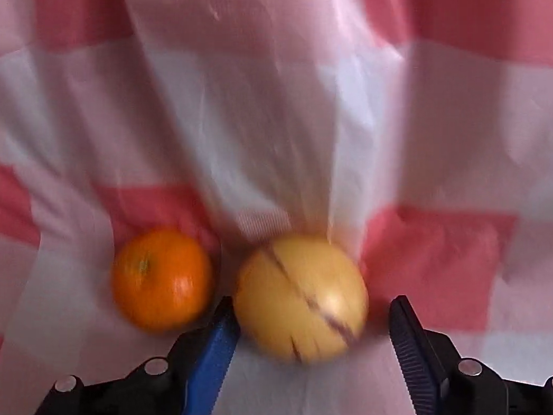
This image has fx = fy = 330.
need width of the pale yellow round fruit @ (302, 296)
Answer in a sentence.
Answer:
From the image, the width of the pale yellow round fruit @ (302, 296) is estimated at 4.1 centimetres.
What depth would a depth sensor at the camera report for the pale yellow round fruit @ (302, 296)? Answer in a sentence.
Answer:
In camera coordinates, the pale yellow round fruit @ (302, 296) has a depth of 8.9 centimetres.
